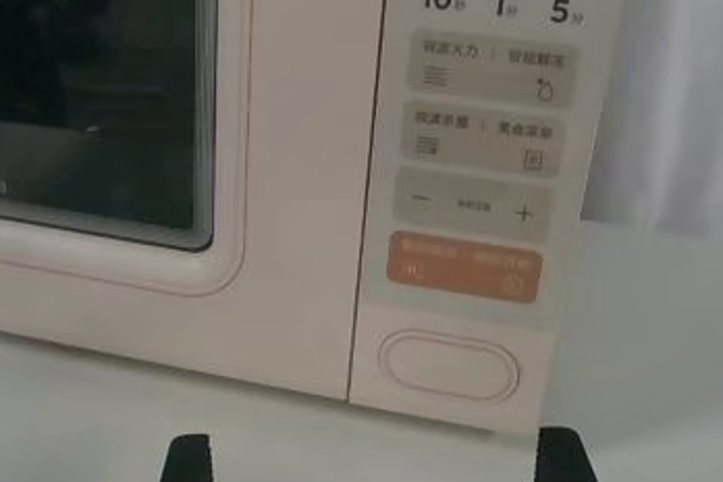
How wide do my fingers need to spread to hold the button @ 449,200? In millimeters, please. 20 millimeters
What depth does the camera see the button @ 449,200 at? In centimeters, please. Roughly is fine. 31 centimeters
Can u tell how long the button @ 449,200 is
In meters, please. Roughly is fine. 0.06 meters
